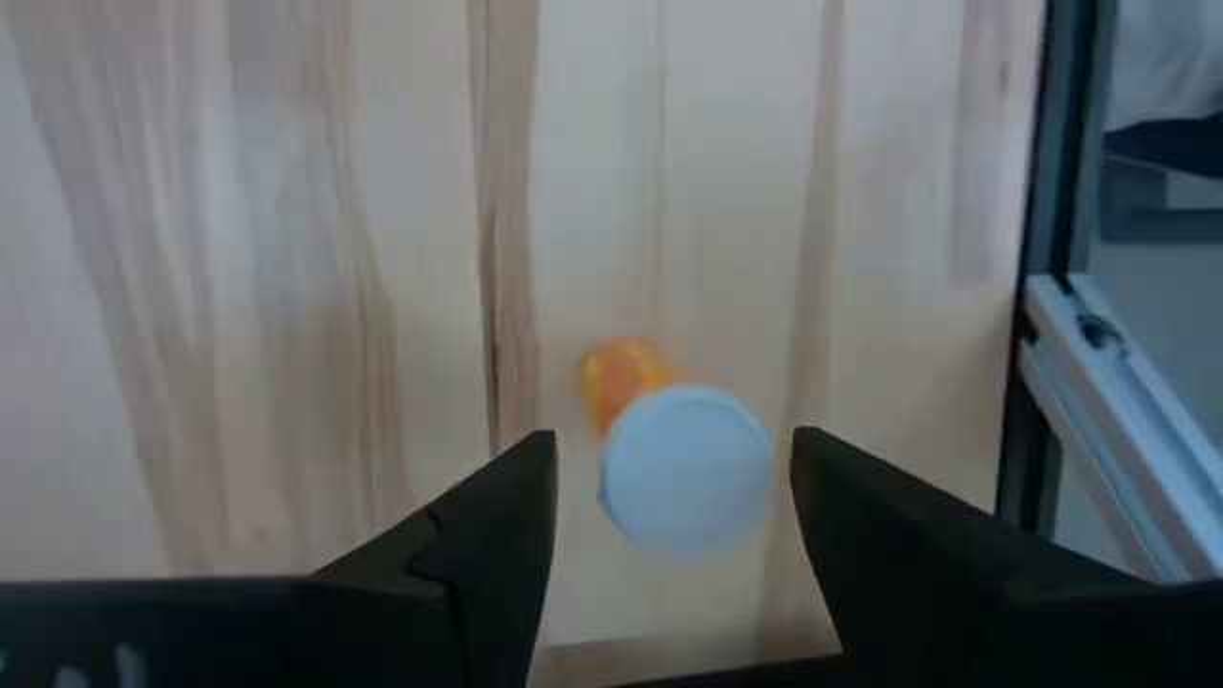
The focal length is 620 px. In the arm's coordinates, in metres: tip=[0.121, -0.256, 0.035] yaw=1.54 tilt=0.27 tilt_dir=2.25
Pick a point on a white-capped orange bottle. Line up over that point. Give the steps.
White-capped orange bottle: pixel (673, 459)
Where the gripper would land: (675, 457)
Gap right in the image ≈ -0.004 m
Gap up in the image ≈ 0.005 m
Image right, in the arm's axes = (cos(yaw), sin(yaw)) = (cos(1.54), sin(1.54)) = (0.031, 1.000)
Image up, in the arm's axes = (-sin(yaw), cos(yaw)) = (-1.000, 0.031)
Move = gap right × image right + gap up × image up = -0.004 × (0.031, 1.000) + 0.005 × (-1.000, 0.031) = (-0.005, -0.004) m
New position = tip + move = (0.121, -0.256) + (-0.005, -0.004) = (0.116, -0.260) m
Length of the move = √((-0.005)² + (-0.004)²) = 0.006 m
Lined up before moving (within 0.02 m)? 0.006 < 0.02, so yes
